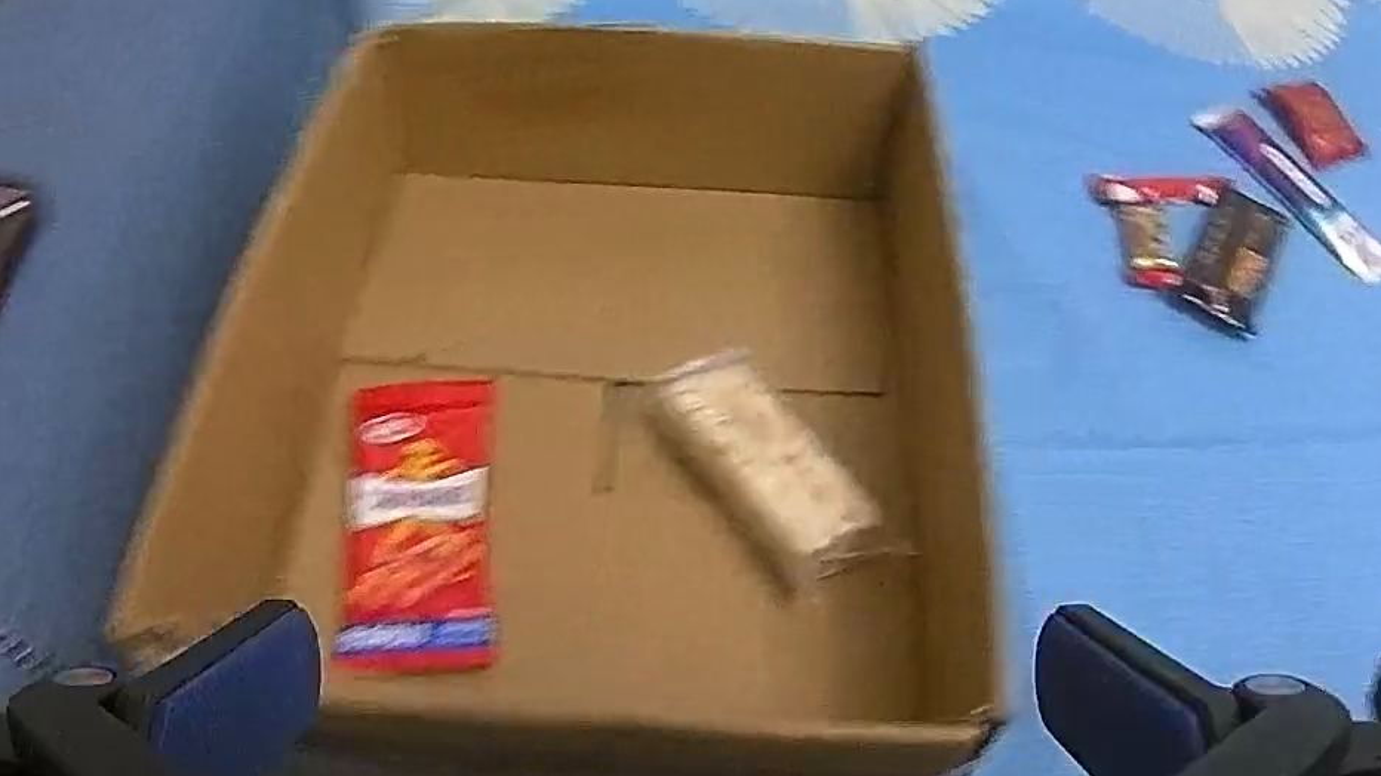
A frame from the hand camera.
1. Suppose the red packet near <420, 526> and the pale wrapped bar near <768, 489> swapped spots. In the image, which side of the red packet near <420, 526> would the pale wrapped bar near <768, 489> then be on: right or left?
left
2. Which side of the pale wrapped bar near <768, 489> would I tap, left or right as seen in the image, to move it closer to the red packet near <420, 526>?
right
